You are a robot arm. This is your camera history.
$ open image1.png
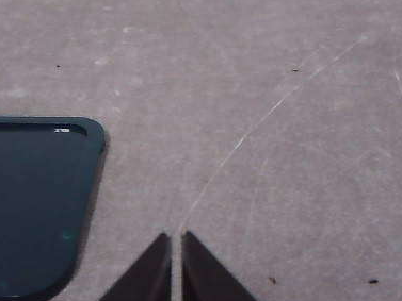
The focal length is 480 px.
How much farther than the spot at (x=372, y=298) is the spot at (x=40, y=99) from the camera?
5.6 inches

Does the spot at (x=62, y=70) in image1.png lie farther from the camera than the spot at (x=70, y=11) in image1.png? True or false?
false

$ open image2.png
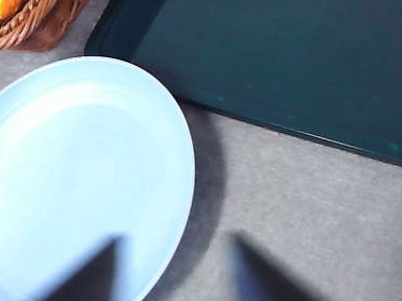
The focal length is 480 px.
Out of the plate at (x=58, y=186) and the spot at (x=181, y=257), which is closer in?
the spot at (x=181, y=257)

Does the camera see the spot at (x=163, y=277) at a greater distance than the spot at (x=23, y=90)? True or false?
false

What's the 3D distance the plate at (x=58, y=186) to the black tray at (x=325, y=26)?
8.5 inches

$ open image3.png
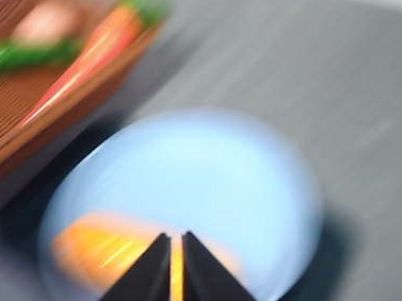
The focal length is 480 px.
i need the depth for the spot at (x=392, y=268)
15.5 inches

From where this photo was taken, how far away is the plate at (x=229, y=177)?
17.1 inches

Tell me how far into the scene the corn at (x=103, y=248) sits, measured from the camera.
13.5 inches

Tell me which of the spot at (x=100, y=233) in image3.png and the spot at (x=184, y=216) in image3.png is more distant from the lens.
the spot at (x=184, y=216) in image3.png

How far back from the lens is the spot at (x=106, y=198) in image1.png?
11.9 inches

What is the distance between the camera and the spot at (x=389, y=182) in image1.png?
13.0 inches

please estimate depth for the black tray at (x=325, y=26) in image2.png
12.5 inches

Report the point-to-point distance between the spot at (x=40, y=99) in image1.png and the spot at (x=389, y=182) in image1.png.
10.8 inches

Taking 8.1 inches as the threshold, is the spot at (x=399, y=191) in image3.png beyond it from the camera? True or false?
true

